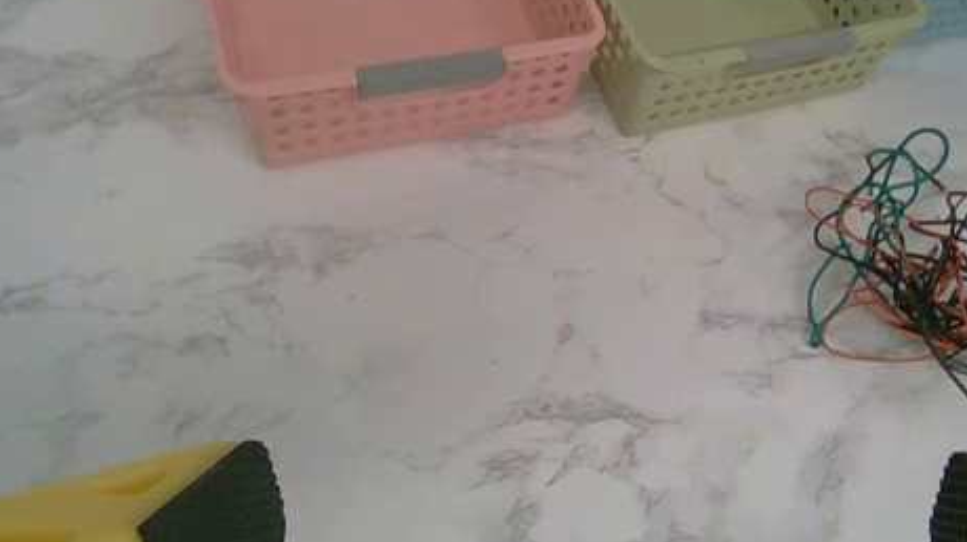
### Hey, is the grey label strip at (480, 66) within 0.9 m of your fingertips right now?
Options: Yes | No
Yes

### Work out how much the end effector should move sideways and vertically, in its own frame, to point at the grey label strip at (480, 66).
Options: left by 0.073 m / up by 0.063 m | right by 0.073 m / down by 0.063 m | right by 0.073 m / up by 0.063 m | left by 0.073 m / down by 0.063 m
left by 0.073 m / down by 0.063 m

